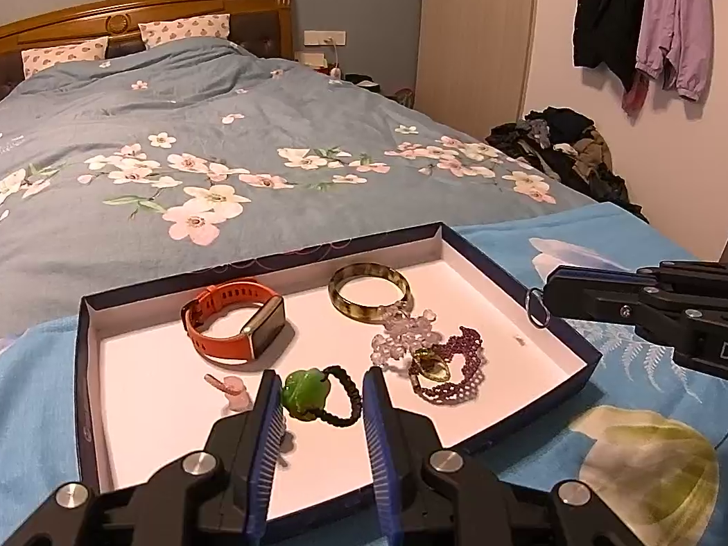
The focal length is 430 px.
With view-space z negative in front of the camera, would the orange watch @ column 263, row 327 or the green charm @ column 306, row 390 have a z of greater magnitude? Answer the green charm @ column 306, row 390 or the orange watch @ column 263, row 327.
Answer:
The orange watch.
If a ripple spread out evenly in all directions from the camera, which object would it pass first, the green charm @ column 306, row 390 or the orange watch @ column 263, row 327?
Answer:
The green charm.
